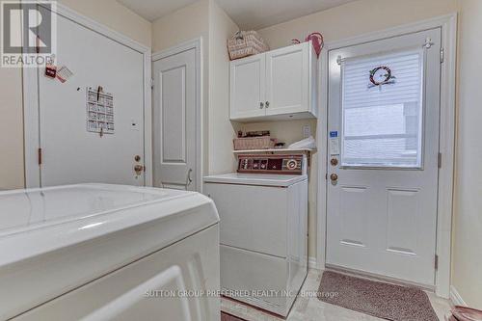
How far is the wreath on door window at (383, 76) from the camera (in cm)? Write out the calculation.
Edge pixels: (368, 78), (396, 78)
True size ≈ 23.9 cm
Size in the image = 396 − 368 = 28 px
Focal length ≈ 230 px
Depth = focal length × true size / size in the image = 230 × 23.9 / 28 = 196.3 cm
